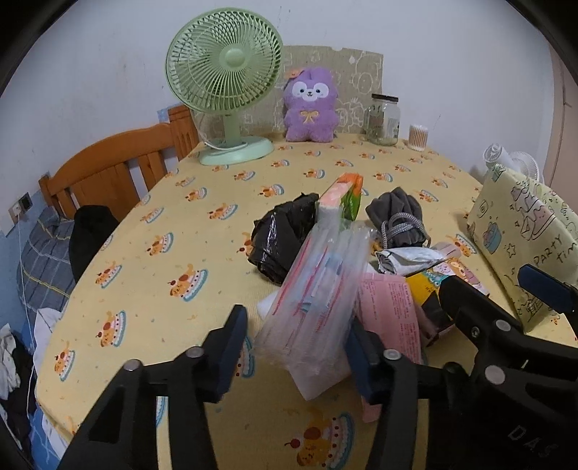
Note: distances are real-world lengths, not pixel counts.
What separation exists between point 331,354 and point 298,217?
0.113m

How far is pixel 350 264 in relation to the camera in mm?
135

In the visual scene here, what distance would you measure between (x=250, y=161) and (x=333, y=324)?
387mm

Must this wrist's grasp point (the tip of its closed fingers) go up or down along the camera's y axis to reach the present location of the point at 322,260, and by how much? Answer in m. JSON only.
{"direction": "up", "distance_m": 0.030}

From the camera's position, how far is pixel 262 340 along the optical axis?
10.6cm

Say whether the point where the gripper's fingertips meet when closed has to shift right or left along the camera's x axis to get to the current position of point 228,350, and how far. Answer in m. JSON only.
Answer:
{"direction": "left", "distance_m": 0.026}

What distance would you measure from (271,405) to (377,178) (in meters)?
0.345

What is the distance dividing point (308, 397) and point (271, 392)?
0.023 meters

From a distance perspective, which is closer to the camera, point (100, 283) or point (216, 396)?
point (216, 396)

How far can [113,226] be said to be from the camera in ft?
1.892

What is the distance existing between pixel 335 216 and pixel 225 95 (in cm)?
30.4

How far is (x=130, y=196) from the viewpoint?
2.163 feet

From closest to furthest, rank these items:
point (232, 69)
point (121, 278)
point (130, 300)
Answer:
point (130, 300) → point (121, 278) → point (232, 69)

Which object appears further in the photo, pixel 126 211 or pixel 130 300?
pixel 126 211

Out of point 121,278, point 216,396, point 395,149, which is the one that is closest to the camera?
point 216,396

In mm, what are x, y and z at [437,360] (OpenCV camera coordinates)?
(102, 75, 118)

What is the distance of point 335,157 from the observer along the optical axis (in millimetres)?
412

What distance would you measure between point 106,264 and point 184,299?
0.143 m

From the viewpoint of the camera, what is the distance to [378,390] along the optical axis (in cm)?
6.2

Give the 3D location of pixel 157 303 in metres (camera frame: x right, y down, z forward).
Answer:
(-0.117, 0.044, 0.166)

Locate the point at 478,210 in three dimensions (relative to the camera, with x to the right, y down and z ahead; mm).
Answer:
(217, -50, 188)

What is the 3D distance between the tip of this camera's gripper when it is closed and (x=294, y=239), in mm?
58

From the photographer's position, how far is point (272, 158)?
421 mm

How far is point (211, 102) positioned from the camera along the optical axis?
0.981ft

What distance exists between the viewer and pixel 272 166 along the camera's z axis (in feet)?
1.252

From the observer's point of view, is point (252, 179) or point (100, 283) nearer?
point (100, 283)

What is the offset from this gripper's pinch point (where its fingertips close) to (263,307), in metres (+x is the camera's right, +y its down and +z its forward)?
(-0.018, 0.000, 0.009)
